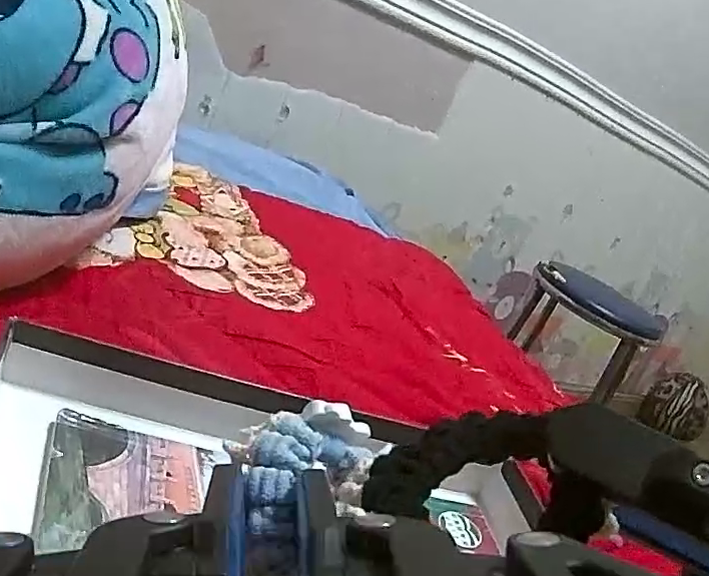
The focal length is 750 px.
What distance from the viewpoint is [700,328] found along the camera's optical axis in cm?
237.8

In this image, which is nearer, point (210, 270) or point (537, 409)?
point (210, 270)

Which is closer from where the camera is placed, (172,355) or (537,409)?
(172,355)

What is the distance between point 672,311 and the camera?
87.81 inches

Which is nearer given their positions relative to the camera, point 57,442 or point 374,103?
point 57,442

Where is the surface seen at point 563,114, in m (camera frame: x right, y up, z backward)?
(0.484, 0.395, -1.639)

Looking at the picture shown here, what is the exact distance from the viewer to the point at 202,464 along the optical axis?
378 mm

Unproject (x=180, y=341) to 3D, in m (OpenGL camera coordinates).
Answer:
(-0.117, -0.036, -0.496)

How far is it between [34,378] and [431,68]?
1.21 meters

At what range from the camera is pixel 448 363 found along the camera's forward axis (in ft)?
2.15

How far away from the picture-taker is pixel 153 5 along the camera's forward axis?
481mm

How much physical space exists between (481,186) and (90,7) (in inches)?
50.29

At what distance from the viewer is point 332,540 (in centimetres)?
10.5

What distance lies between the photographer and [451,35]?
141.2cm

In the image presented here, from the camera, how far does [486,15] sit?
1.43 meters

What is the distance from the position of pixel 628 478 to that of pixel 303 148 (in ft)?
4.18

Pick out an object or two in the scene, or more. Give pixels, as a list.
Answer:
- blue knitted toy (277, 469)

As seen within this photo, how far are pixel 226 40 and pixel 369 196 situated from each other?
442 millimetres
